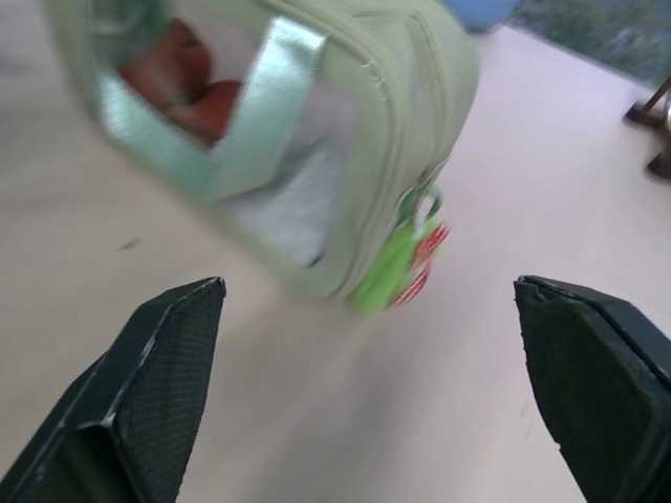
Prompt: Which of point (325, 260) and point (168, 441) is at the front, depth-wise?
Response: point (168, 441)

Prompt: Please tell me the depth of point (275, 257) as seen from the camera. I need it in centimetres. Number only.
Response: 24.9

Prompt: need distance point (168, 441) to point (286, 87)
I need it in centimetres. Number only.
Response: 15.0

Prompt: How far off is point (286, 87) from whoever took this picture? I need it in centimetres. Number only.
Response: 17.7

